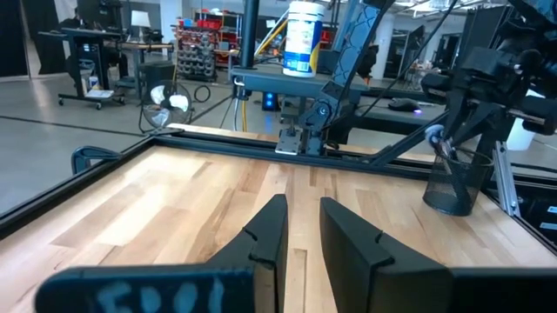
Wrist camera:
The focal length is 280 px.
Question: Please compare the spot at pixel [62, 35] and the spot at pixel [354, 161] and say which is nearer to the camera.
Answer: Going with the spot at pixel [354, 161].

Question: Which of the spot at pixel [187, 98] and the spot at pixel [103, 244] is at the front, depth-wise?
Answer: Going with the spot at pixel [103, 244].

Question: Work out how much farther the spot at pixel [31, 41] lies from the camera than the spot at pixel [28, 224] does.
Answer: Depth difference is 3.665 m.

